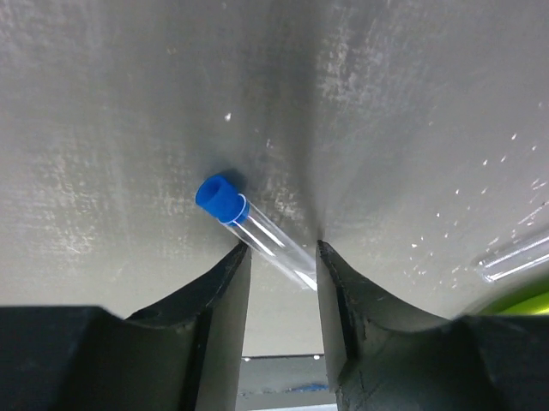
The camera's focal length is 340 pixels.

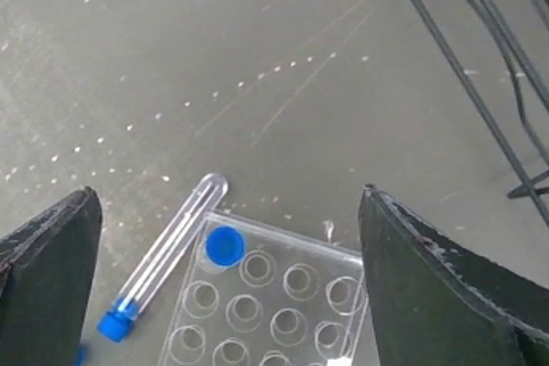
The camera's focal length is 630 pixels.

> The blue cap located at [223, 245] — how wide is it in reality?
Around 14 millimeters, I'd say.
